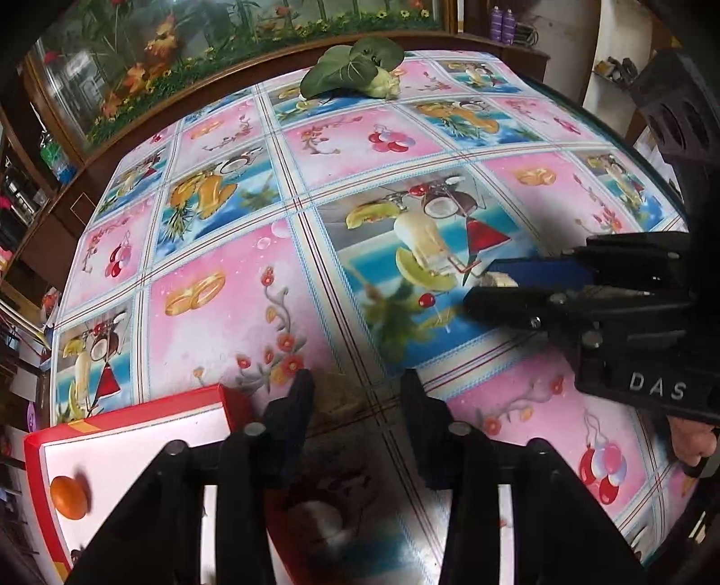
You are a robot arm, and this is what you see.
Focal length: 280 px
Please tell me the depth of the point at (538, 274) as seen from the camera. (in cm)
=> Roughly 12 centimeters.
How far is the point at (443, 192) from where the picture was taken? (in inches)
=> Roughly 7 inches.
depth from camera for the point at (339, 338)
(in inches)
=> Roughly 6 inches.
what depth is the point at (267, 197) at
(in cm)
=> Roughly 20 centimeters.
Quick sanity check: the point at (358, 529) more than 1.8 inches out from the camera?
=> Yes.
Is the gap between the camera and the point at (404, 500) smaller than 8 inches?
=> Yes.
